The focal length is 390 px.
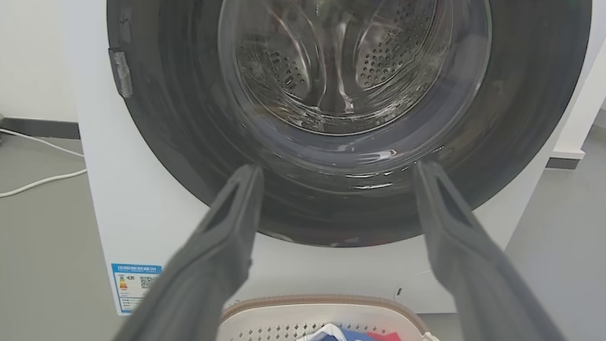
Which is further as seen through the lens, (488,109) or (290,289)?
(290,289)

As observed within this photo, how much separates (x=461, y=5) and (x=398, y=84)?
0.418 feet

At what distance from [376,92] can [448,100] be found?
94mm

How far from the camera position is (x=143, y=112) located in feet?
1.381

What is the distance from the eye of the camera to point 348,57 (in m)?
0.467

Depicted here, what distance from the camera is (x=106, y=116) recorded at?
0.458 metres

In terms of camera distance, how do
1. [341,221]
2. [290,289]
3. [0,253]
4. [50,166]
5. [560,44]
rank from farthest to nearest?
[50,166] > [0,253] > [290,289] > [341,221] > [560,44]

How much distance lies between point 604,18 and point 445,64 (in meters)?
0.191

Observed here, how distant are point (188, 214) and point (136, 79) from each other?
20.0 centimetres

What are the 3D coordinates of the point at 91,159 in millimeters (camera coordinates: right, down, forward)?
(-250, -14, 491)

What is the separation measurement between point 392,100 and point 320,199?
0.162 meters

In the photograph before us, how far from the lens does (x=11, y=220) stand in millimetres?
860

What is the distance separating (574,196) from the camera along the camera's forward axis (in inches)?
43.25

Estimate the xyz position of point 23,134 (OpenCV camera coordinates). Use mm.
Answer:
(-747, -98, 1117)

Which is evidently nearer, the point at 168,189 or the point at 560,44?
the point at 560,44

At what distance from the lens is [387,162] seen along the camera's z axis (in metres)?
0.501

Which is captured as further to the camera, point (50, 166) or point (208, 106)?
point (50, 166)

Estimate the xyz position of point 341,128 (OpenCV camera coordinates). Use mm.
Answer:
(52, -56, 516)

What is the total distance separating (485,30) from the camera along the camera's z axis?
393 millimetres

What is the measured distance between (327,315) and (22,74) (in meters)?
0.981

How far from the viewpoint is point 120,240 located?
56.0 centimetres

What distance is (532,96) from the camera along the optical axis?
0.403 meters

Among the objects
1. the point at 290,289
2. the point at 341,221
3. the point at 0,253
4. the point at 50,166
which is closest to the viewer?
the point at 341,221
